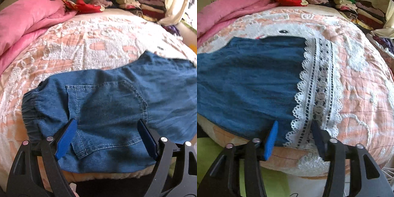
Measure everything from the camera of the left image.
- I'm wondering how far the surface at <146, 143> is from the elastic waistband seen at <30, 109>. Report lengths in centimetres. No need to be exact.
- Estimated: 15 centimetres.
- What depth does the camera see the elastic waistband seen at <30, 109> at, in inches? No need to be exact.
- Its depth is about 4 inches.
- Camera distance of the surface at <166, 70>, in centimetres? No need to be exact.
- Close to 18 centimetres.
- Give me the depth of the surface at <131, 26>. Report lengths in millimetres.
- Roughly 356 millimetres from the viewpoint.
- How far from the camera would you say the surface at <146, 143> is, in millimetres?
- It's about 78 millimetres away.
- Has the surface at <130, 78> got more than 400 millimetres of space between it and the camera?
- No.
